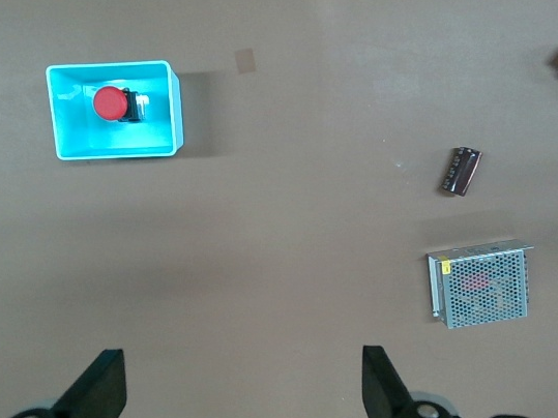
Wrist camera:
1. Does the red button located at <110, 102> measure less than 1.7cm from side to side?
no
